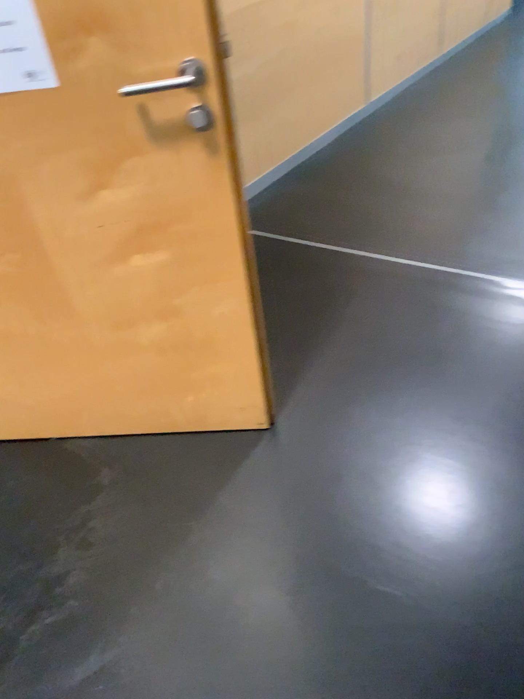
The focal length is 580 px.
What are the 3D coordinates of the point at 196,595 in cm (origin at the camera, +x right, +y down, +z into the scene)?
(-16, 61, 140)

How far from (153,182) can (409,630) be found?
1139 mm

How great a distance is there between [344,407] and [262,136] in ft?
5.71

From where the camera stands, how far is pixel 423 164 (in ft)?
10.8

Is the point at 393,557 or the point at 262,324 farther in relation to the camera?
the point at 262,324

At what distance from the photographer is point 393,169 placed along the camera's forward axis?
10.6 feet

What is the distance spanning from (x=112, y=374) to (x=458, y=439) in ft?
3.33

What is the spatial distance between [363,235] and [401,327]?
0.70 m

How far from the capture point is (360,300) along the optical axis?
223 centimetres

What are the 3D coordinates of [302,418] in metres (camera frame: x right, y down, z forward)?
(0.13, 0.24, 1.80)

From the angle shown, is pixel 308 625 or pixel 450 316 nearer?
pixel 308 625

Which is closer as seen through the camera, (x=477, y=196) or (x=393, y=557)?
(x=393, y=557)

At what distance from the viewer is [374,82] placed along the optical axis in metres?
4.18

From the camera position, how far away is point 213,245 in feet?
4.51

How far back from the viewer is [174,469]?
5.61 ft

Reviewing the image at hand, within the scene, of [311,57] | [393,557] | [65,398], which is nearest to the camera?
[393,557]

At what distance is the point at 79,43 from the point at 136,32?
11 centimetres

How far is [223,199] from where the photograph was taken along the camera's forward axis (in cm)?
129

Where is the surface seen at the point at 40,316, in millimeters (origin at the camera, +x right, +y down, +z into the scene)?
(-584, -67, 1539)

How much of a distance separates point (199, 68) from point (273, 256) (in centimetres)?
147

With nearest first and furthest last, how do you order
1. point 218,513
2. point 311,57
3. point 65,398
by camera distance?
point 218,513
point 65,398
point 311,57

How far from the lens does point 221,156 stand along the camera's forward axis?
4.04 ft

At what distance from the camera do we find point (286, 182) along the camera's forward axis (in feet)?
10.4
